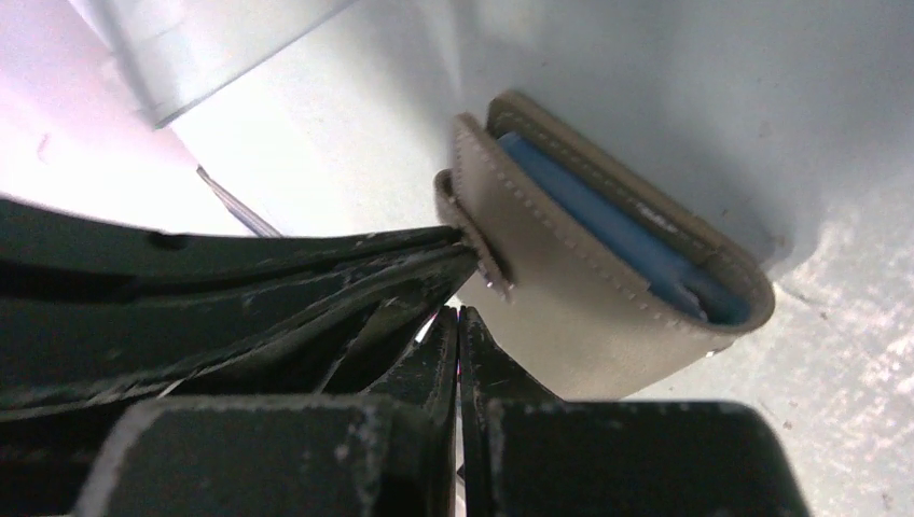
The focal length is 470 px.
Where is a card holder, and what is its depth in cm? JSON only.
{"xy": [585, 320], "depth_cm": 11.4}
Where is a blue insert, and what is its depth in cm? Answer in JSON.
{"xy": [687, 288], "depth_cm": 9.2}
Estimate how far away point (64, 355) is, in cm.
7.4
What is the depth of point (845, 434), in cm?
10.6
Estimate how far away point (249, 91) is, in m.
0.237
